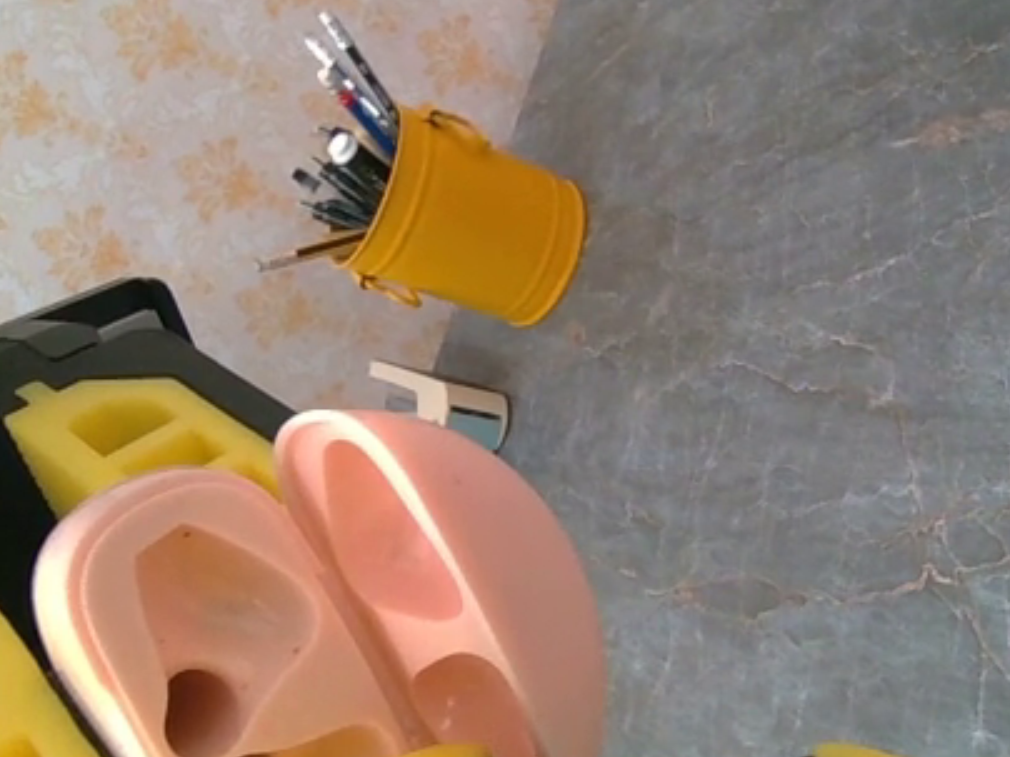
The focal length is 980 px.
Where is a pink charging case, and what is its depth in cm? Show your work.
Position in the image: (256, 648)
Edges: (37, 607), (598, 638)
Apparent size = sqrt((598 - 37)**2 + (638 - 607)**2) = 562 px
Actual size ~ 5.1 cm
Distance = focal length * actual size / apparent size = 980 * 5.1 / 562 = 8.9 cm
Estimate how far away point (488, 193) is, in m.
0.522
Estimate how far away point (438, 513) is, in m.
0.085
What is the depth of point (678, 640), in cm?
41.2
